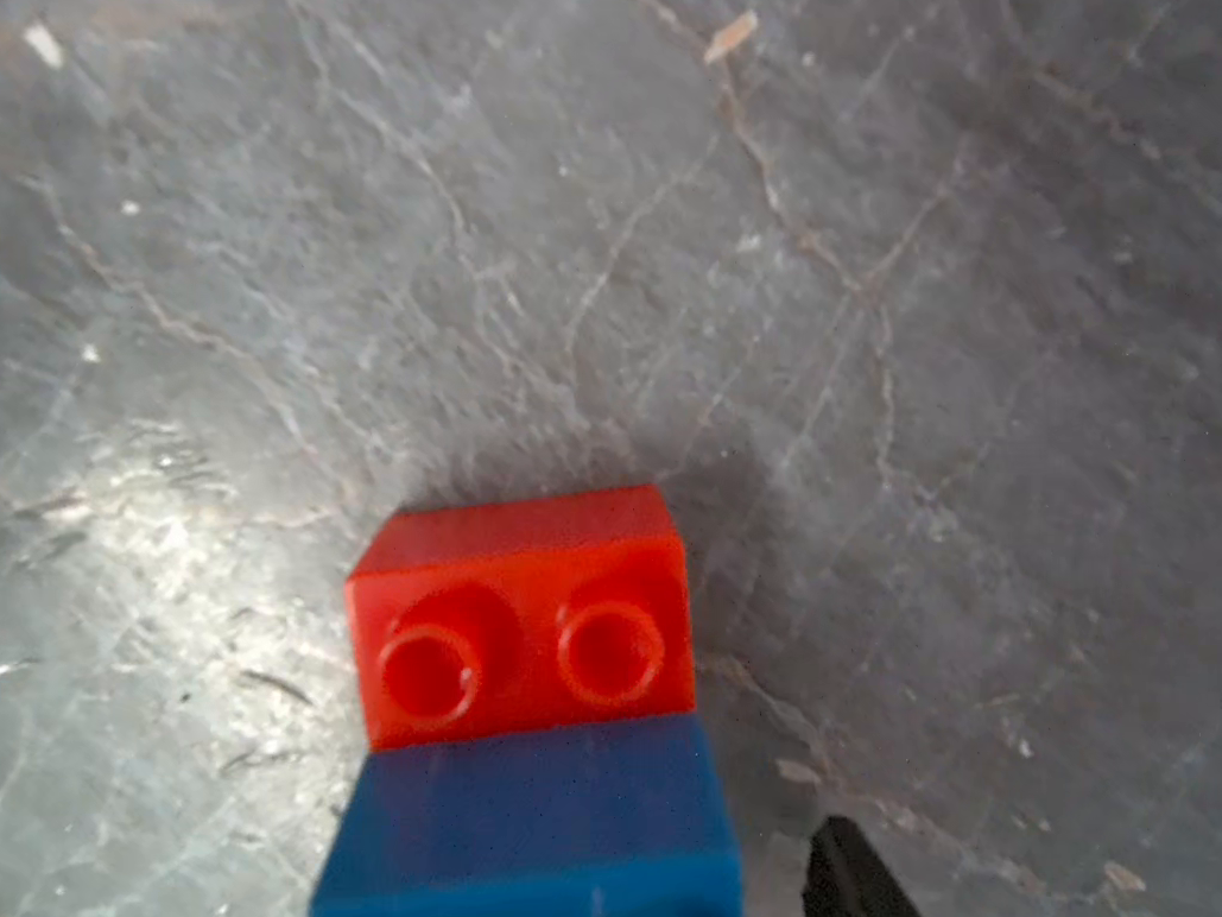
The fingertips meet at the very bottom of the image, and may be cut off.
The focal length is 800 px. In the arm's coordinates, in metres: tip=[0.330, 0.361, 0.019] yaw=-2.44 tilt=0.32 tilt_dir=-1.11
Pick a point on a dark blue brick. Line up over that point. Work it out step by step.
Dark blue brick: pixel (537, 864)
Where the gripper would land: (611, 864)
Gap right in the image ≈ -0.009 m
Gap up in the image ≈ 0.026 m
Image right, in the arm's axes = (cos(yaw), sin(yaw)) = (cos(-2.44), sin(-2.44)) = (-0.764, -0.645)
Image up, in the arm's axes = (-sin(yaw), cos(yaw)) = (0.645, -0.764)
Move = gap right × image right + gap up × image up = -0.009 × (-0.764, -0.645) + 0.026 × (0.645, -0.764) = (0.024, -0.014) m
New position = tip + move = (0.330, 0.361) + (0.024, -0.014) = (0.354, 0.347) m
Distance to move = √(0.024² + (-0.014)²) = 0.028 m
Already lined up (within 0.02 m)? 0.028 ≥ 0.02, so no
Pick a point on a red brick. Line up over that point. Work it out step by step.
Red brick: pixel (519, 617)
Where the gripper would land: (611, 864)
Gap right in the image ≈ -0.011 m
Gap up in the image ≈ 0.038 m
Image right, in the arm's axes = (cos(yaw), sin(yaw)) = (cos(-2.44), sin(-2.44)) = (-0.764, -0.645)
Image up, in the arm's axes = (-sin(yaw), cos(yaw)) = (0.645, -0.764)
Move = gap right × image right + gap up × image up = -0.011 × (-0.764, -0.645) + 0.038 × (0.645, -0.764) = (0.033, -0.022) m
New position = tip + move = (0.330, 0.361) + (0.033, -0.022) = (0.363, 0.339) m
Distance to move = √(0.033² + (-0.022)²) = 0.040 m
Already lined up (within 0.02 m)? 0.040 ≥ 0.02, so no
